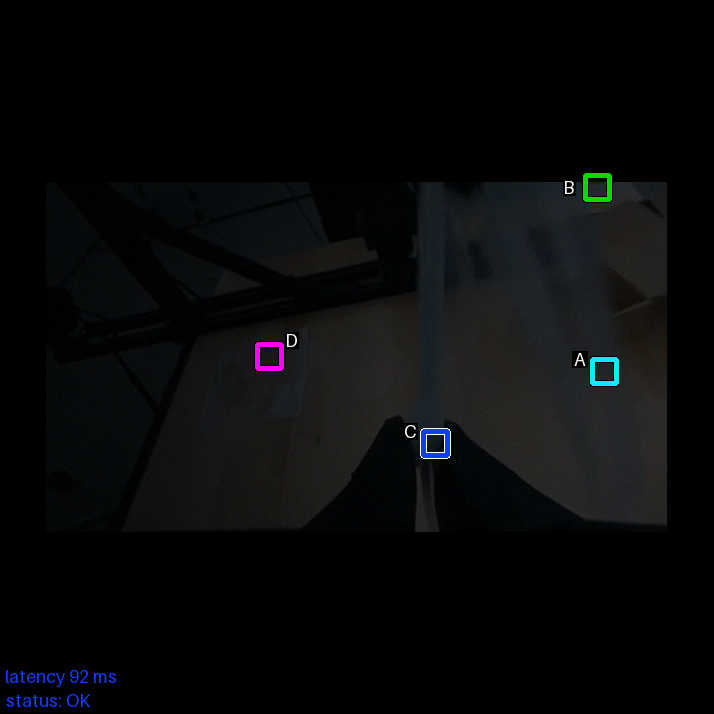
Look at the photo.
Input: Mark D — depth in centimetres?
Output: 63.5
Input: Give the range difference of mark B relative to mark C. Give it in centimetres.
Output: 59.5
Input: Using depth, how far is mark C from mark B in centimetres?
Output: 77.0
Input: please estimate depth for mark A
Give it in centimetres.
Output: 45.3
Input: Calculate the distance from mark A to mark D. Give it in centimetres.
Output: 44.4
